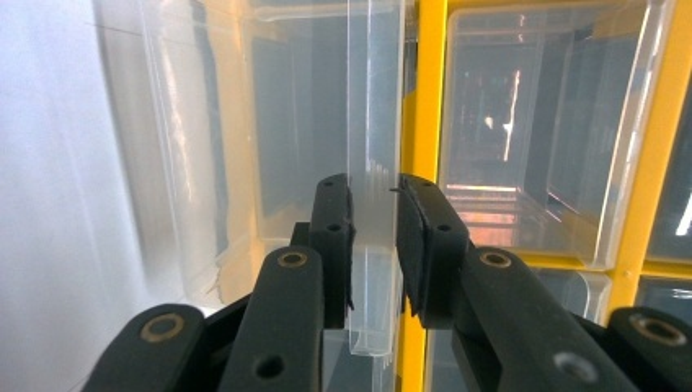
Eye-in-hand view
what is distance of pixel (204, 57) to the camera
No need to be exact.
Maybe 0.18 meters.
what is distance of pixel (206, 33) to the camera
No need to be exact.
Maybe 0.18 meters.
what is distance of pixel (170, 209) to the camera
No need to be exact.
Maybe 0.17 meters.
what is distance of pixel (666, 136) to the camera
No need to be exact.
Maybe 0.14 meters.
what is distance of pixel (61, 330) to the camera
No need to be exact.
Maybe 0.12 meters.
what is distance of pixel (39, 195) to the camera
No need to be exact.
Maybe 0.11 meters.
